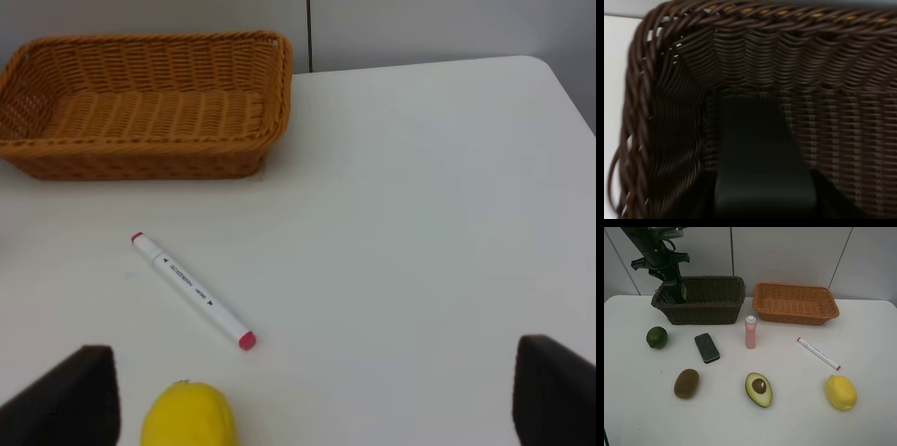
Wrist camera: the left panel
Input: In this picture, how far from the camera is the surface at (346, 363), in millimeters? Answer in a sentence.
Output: The surface at (346, 363) appears at a camera distance of 408 millimeters.
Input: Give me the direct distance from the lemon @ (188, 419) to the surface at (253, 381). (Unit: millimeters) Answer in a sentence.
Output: The straight-line distance between the lemon @ (188, 419) and the surface at (253, 381) is 76 millimeters.
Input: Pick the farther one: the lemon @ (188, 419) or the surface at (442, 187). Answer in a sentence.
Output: Between the surface at (442, 187) and the lemon @ (188, 419), the one that lies farther from the camera is the surface at (442, 187).
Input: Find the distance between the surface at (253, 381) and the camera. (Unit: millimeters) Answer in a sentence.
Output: The picture puts the surface at (253, 381) at a depth of 402 millimeters.
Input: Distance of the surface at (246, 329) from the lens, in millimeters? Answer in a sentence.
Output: In camera coordinates, the surface at (246, 329) has a depth of 412 millimeters.
